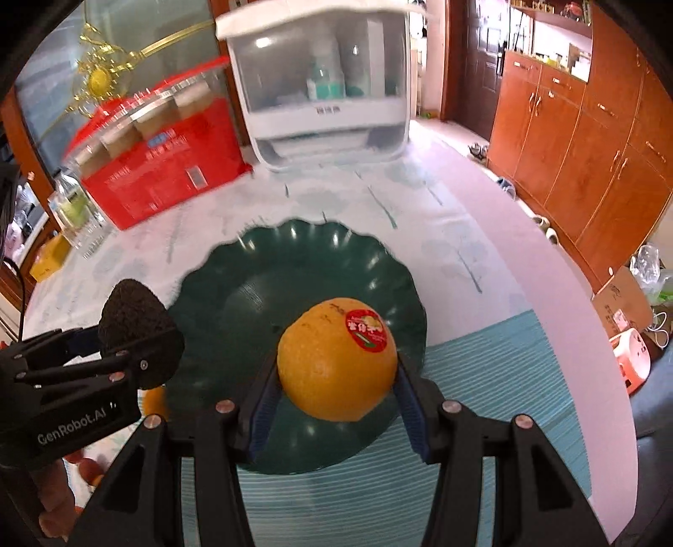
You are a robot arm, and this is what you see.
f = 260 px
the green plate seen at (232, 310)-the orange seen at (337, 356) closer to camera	the orange
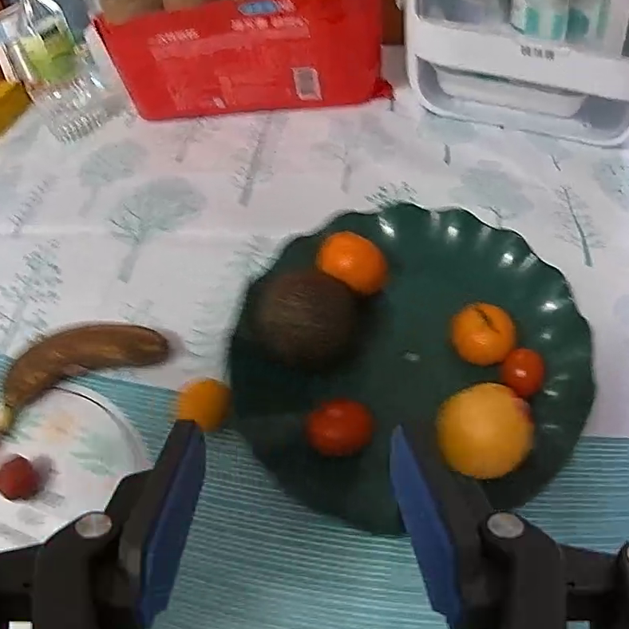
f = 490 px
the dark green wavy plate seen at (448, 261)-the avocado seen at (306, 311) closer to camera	the avocado
